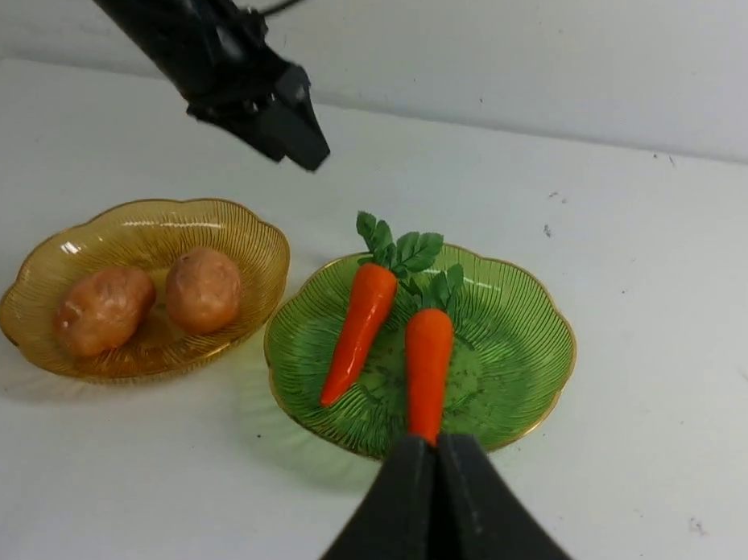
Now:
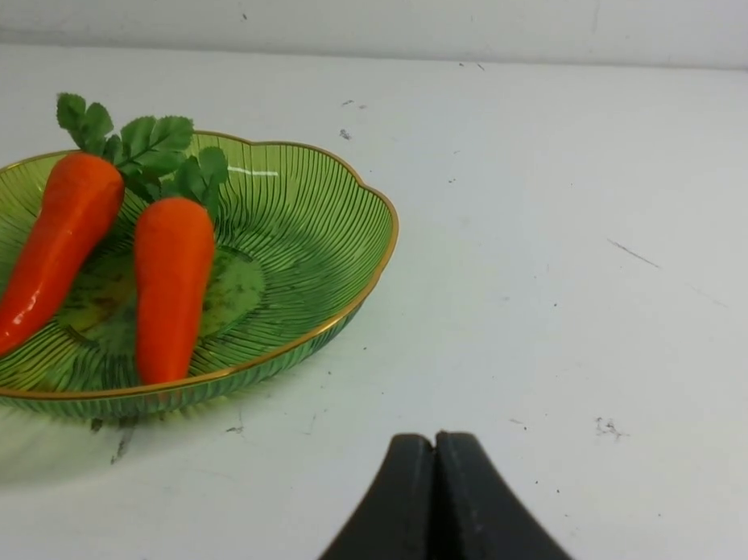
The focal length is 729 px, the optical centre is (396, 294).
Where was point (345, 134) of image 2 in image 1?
[547, 231]
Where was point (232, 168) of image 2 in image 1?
[466, 278]
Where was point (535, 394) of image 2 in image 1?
[651, 486]
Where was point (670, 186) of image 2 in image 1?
out of view
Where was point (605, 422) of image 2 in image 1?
[696, 522]
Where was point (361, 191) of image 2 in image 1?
[551, 312]
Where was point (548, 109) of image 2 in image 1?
[721, 216]
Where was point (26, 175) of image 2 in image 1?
[338, 270]
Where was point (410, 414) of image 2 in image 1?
[565, 486]
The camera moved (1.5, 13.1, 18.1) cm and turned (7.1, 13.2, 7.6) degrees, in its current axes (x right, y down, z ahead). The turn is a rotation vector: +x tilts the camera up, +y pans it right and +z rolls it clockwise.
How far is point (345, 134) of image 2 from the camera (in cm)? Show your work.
Match in image 1: (547, 231)
Lens distortion: small
With the camera's turn undone = (547, 231) rotated by (-7.1, -13.2, -7.6) degrees = (374, 314)
Disparity in y = 314 - 134 = 180 px
Pixels from centre = 314 - 294 = 20 px
Depth = (focal length * move down - pixels from centre * move ahead) / disparity = (729 * 13.1 - 20 * 18.1) / 180 = (9549.9 - 362) / 180 = 9187.9 / 180 = 51.0 cm
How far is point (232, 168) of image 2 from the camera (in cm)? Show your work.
Match in image 1: (466, 278)
Lens distortion: small
With the camera's turn undone = (466, 278) rotated by (-7.1, -13.2, -7.6) degrees = (301, 371)
Disparity in y = 371 - 168 = 203 px
Pixels from centre = 371 - 294 = 77 px
Depth = (focal length * move down - pixels from centre * move ahead) / disparity = (729 * 13.1 - 77 * 18.1) / 203 = (9549.9 - 1393.7) / 203 = 8156.2 / 203 = 40.2 cm
